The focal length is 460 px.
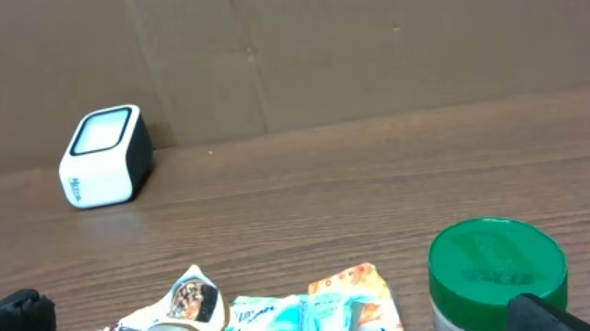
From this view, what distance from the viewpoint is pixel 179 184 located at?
22.70 inches

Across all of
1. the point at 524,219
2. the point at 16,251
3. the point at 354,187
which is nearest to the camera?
the point at 524,219

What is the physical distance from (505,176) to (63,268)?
449 millimetres

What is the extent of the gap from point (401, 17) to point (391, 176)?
21.2 cm

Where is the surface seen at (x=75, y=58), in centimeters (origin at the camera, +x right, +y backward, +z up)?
(-32.2, -65.3, 15.7)

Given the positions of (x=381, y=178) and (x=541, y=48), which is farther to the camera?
(x=541, y=48)

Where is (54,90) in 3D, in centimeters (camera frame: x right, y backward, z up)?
(-37.0, -68.7, 11.5)

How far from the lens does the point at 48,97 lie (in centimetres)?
69.4

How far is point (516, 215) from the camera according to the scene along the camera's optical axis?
38.4 centimetres

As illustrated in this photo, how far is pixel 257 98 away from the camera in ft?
2.11

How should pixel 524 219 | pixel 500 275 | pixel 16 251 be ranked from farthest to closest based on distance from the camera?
pixel 16 251, pixel 524 219, pixel 500 275

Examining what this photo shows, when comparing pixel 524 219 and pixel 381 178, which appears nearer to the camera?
pixel 524 219

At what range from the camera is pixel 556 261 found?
0.22 metres

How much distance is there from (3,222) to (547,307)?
668 millimetres

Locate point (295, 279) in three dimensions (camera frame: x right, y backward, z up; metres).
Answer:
(0.000, -0.375, -0.093)

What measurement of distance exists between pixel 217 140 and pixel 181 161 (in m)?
0.07

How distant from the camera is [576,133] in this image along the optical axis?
472 millimetres

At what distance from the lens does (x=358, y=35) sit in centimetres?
57.9

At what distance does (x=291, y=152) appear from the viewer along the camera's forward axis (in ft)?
1.93

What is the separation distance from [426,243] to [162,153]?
0.44m

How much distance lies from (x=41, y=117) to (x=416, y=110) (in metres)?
0.58

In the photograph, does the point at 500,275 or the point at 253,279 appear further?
the point at 253,279

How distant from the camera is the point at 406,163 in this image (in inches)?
19.60
